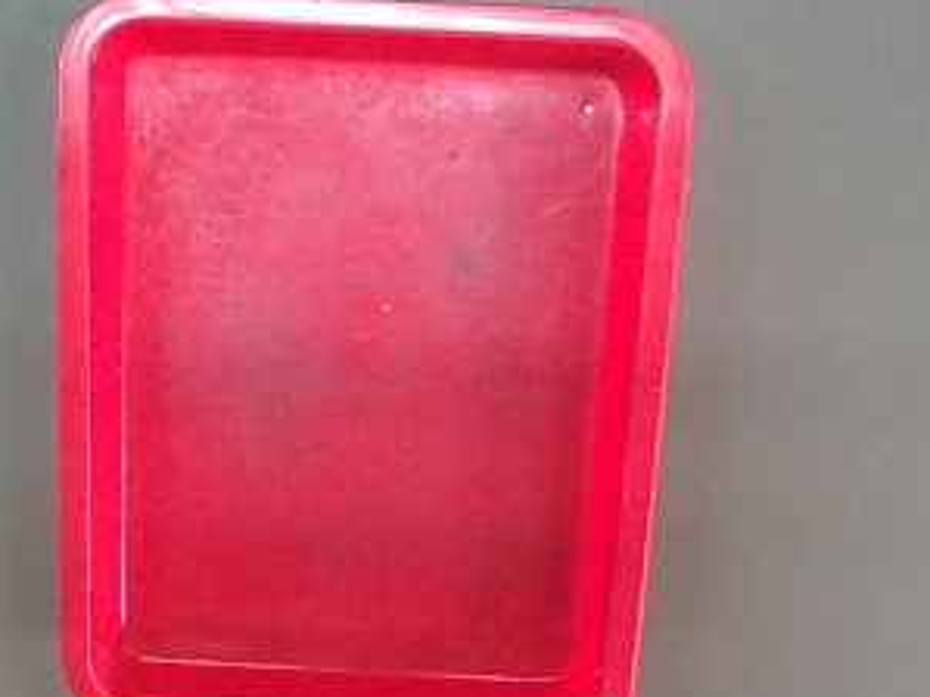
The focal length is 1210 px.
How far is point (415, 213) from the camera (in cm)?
53.7
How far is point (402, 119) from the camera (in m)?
0.528
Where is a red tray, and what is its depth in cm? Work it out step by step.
Location: (368, 234)
Edge pixels: (60, 358), (662, 385)
Size in the image = √((662 − 60)² + (385 − 358)²) = 603 px
Real size ≈ 26.3 cm
Depth = focal length × real size ÷ size in the image = 1210 × 26.3 ÷ 603 = 52.8 cm
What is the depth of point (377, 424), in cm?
55.6
